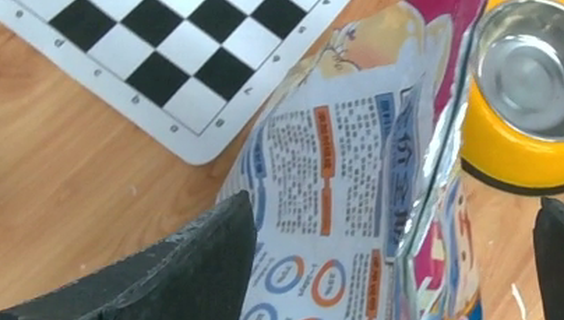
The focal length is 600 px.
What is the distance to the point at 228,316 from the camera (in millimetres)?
133

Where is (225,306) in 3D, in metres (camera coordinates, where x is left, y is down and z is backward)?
(0.011, 0.030, -0.129)

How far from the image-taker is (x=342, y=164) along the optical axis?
0.32m

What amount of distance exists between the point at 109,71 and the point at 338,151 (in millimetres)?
258

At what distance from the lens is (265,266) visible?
350mm

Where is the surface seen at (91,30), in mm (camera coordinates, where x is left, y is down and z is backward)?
(149, -105, -518)

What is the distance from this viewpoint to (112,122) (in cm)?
50.2

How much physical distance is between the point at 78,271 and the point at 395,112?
0.29 meters

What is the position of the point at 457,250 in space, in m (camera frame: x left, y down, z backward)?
(-0.079, 0.041, -0.266)

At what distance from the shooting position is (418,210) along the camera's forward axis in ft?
0.64

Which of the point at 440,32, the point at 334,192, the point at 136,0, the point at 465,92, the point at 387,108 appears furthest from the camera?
the point at 136,0

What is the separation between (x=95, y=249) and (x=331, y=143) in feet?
0.76

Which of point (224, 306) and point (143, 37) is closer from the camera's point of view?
point (224, 306)

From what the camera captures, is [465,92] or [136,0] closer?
[465,92]

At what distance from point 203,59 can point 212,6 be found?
0.166 feet

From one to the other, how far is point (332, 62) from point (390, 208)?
8.8 centimetres

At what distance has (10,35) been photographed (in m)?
0.51

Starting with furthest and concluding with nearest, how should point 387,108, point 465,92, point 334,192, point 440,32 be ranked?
point 334,192 > point 387,108 > point 440,32 > point 465,92

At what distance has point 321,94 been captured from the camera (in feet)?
1.07

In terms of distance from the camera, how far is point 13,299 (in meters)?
0.46

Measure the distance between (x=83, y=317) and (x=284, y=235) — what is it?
27.9cm

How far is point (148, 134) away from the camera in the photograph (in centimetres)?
50.1

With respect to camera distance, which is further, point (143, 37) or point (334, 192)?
point (143, 37)
